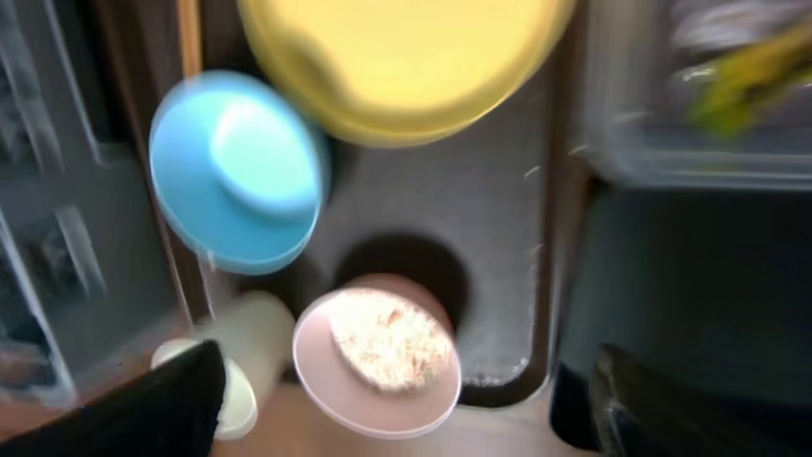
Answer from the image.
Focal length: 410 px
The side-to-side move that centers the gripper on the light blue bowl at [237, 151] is twelve centimetres to the left.
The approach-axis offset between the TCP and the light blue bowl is twenty-two centimetres.
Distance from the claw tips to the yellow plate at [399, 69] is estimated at twenty-one centimetres.
